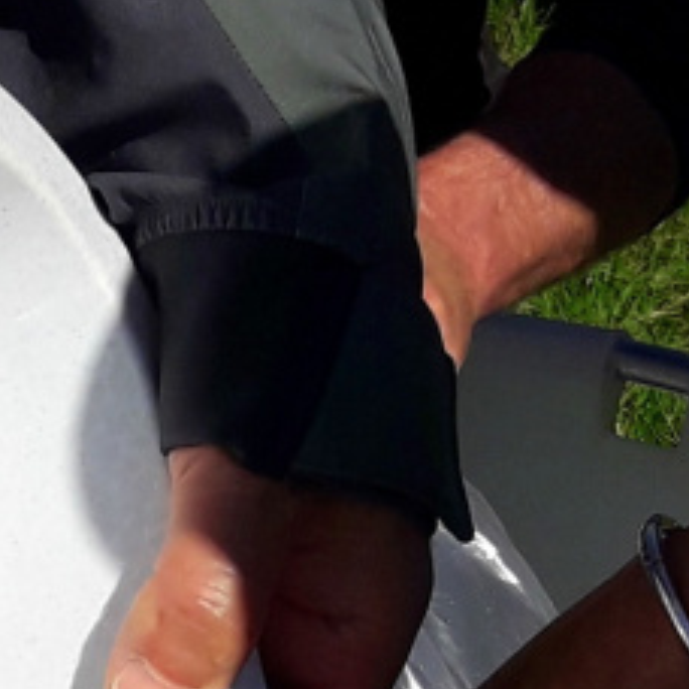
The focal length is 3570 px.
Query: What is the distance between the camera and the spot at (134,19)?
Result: 106.5 cm
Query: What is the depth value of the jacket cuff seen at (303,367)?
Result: 103.4 cm
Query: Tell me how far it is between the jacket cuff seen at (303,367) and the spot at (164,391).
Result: 4.2 cm
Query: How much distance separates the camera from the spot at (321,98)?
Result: 106.0 cm
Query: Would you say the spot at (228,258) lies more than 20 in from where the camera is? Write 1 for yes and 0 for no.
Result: 1
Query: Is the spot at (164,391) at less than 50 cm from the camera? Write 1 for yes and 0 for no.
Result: 0
